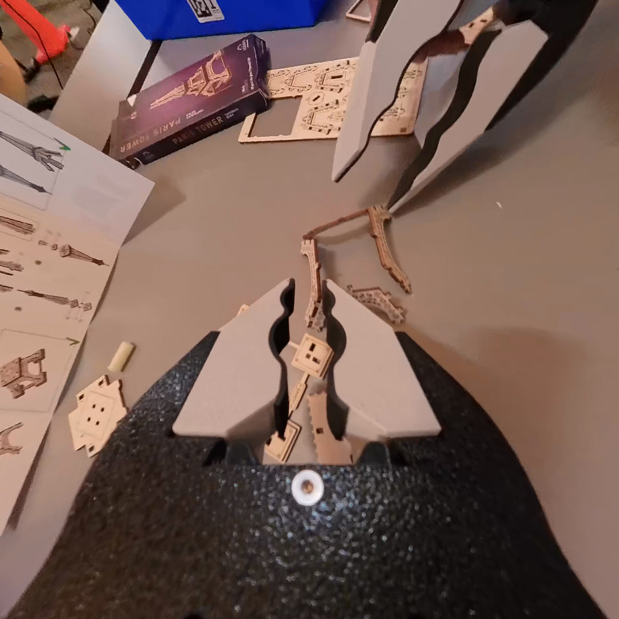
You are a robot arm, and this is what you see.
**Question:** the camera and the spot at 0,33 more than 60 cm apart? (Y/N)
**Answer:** Y

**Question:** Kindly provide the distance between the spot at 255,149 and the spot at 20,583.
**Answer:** 40.9 cm

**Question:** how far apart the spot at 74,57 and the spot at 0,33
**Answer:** 91.8 cm

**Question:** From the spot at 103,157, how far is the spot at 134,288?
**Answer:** 11.0 cm

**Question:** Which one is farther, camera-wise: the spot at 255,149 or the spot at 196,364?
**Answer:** the spot at 255,149

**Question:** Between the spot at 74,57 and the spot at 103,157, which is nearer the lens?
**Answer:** the spot at 103,157

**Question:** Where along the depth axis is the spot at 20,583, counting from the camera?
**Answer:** 20.1 cm

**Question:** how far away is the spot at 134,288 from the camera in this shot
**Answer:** 25.0 cm

